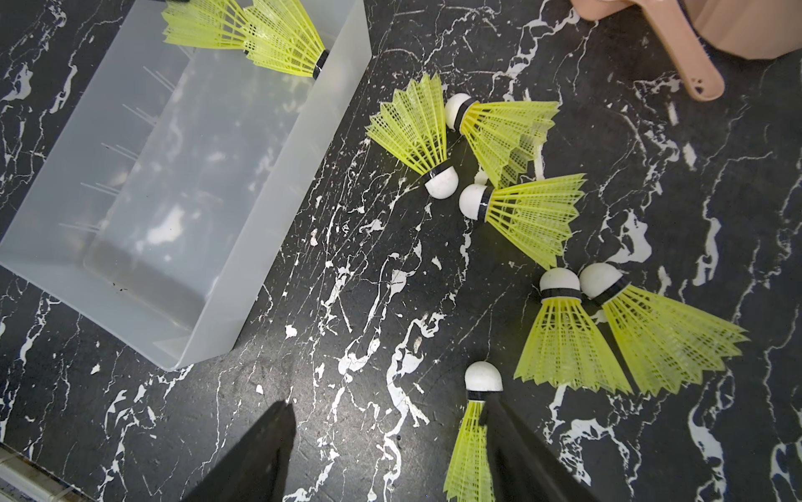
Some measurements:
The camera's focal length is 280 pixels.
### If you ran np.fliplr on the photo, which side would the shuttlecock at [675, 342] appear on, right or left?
left

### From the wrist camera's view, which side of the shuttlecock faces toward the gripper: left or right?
left

